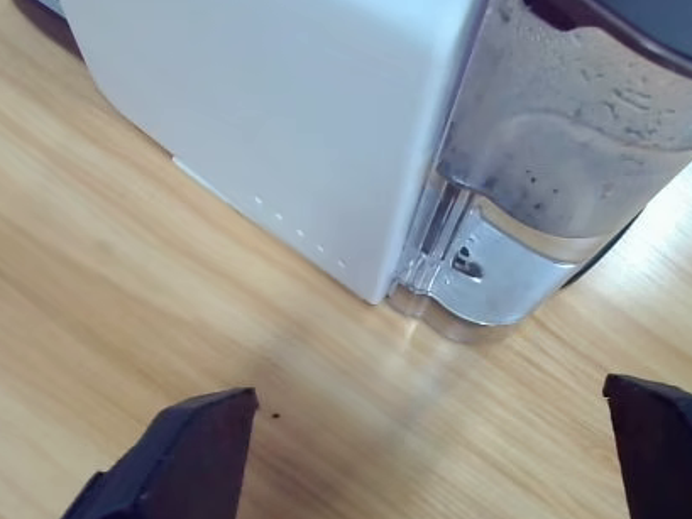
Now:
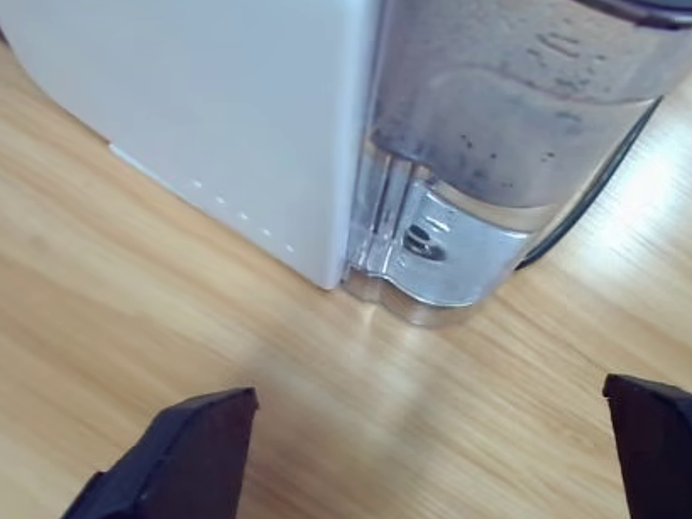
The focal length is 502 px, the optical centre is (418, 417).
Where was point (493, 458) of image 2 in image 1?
[525, 473]
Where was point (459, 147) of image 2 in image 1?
[523, 182]
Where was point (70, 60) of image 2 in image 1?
[146, 79]
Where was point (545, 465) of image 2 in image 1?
[575, 481]
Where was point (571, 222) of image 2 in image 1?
[607, 248]
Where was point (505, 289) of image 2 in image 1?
[541, 310]
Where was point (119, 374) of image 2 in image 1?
[175, 376]
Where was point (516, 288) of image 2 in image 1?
[551, 309]
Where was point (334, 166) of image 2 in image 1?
[399, 192]
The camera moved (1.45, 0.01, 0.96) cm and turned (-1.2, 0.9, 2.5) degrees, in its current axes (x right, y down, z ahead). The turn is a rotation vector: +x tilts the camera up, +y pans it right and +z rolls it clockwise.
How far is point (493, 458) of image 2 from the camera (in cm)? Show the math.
Same point in image 1: (525, 473)
Lens distortion: small
Without the rotation = (525, 473) rotated by (1.2, -0.9, -2.5) degrees = (519, 458)
Parallax in x = 519 - 493 = 26 px
Pixels from centre = 519 - 418 = 101 px
Depth = (focal length * move right - pixels from centre * move ahead) / parallax = (502 * 1.45 - 101 * 0.96) / 26 = (727.9 - 96.96) / 26 = 630.94 / 26 = 24.3 cm
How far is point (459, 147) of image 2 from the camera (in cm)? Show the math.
Same point in image 1: (523, 182)
Lens distortion: small
Without the rotation = (523, 182) rotated by (1.2, -0.9, -2.5) degrees = (505, 166)
Parallax in x = 505 - 459 = 46 px
Pixels from centre = 505 - 418 = 87 px
Depth = (focal length * move right - pixels from centre * move ahead) / parallax = (502 * 1.45 - 87 * 0.96) / 46 = (727.9 - 83.52) / 46 = 644.38 / 46 = 14.0 cm
